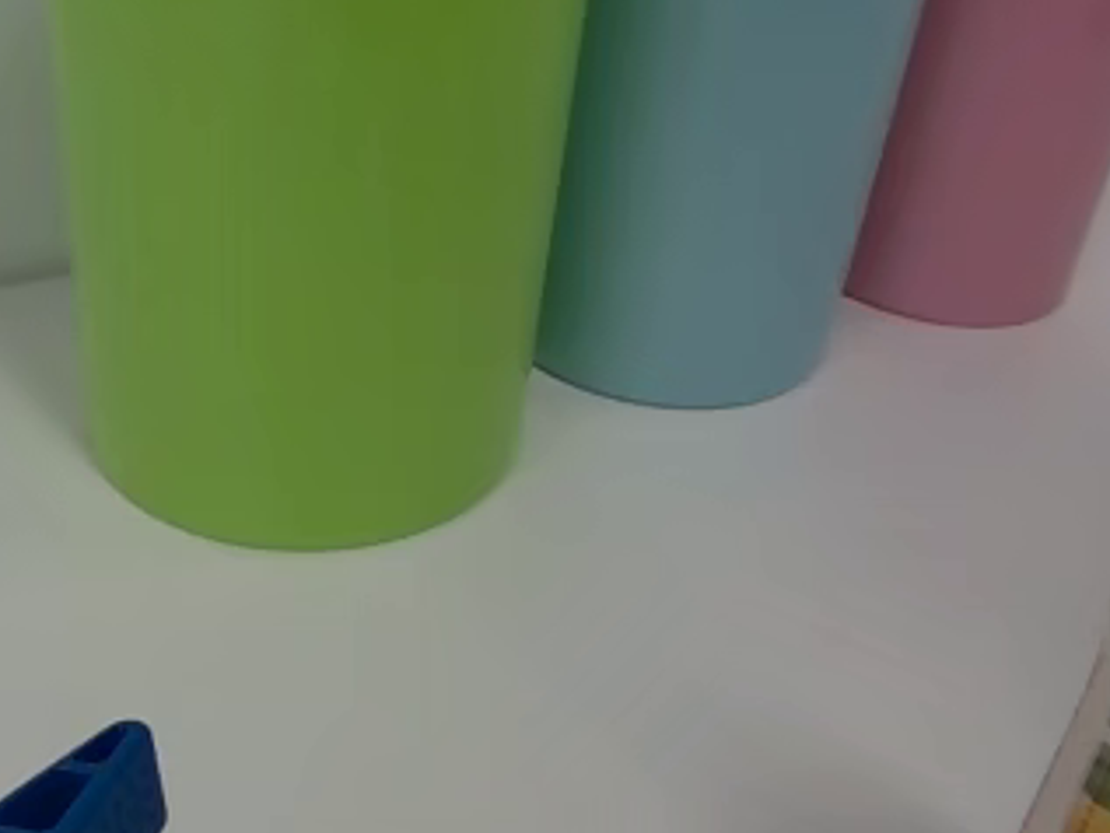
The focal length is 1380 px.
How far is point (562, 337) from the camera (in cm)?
53.8
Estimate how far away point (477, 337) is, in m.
0.431
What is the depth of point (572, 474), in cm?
49.7
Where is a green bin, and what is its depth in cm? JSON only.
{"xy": [316, 68], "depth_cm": 35.3}
